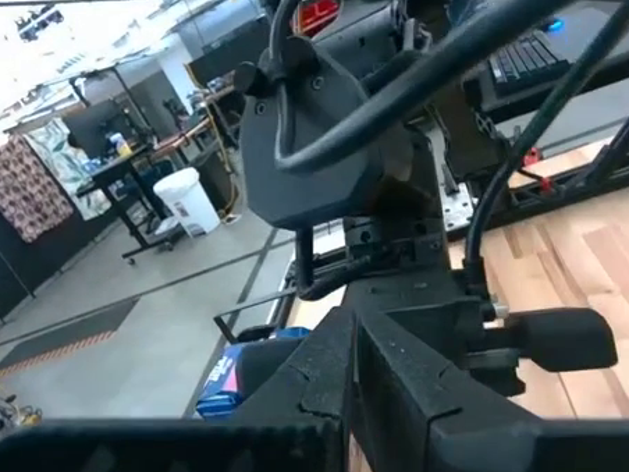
Prompt: Say the depth of the point at (144, 311).
Response: 3.52 m

Prompt: Say the depth of the point at (234, 241).
Response: 3.97 m

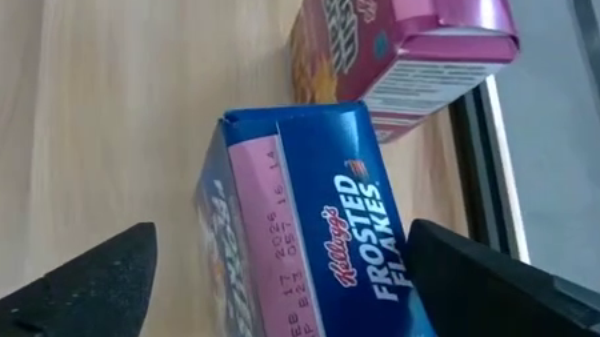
Prompt: Say the depth of the point at (19, 29).
Response: 0.27 m

Prompt: Say the depth of the point at (544, 120).
Response: 1.38 m

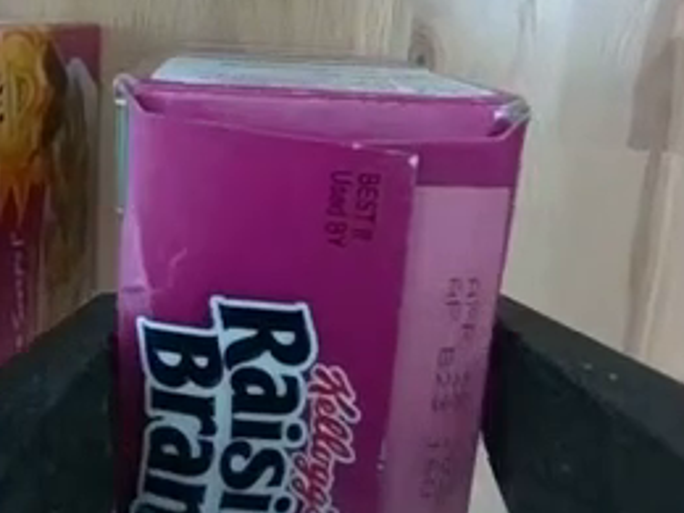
Prompt: Say the depth of the point at (59, 393).
Response: 0.07 m

Prompt: Say the depth of the point at (643, 469).
Response: 0.08 m

